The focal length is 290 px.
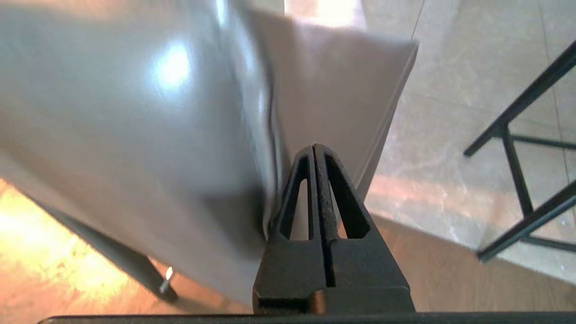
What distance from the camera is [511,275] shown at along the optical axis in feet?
2.569

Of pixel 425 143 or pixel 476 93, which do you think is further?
pixel 476 93

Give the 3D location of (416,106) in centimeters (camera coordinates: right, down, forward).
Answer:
(52.8, -23.6, 119.6)

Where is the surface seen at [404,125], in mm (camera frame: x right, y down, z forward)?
(453, -151, 1132)

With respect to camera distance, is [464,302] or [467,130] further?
[467,130]

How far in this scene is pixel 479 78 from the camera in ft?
4.283

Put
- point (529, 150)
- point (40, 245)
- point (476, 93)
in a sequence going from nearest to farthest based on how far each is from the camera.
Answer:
point (40, 245)
point (529, 150)
point (476, 93)

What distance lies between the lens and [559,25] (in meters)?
1.549

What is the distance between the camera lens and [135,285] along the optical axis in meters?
0.816

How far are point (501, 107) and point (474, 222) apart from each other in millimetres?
599

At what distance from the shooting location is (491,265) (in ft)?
2.629

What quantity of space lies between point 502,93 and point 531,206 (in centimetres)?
76.1

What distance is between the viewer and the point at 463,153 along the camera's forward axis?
104.5 cm

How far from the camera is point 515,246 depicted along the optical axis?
0.831 metres

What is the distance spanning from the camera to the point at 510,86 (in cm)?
126.6

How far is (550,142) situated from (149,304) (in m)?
1.421

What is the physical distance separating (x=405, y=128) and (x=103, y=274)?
3.719ft

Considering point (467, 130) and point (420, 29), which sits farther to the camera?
point (420, 29)

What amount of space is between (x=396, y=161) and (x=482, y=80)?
0.668m

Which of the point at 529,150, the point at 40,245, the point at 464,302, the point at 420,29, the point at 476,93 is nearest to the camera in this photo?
the point at 464,302

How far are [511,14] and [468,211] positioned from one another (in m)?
1.442

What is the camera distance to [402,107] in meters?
1.194

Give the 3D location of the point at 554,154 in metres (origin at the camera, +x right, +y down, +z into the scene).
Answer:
(0.959, -0.035, 1.034)
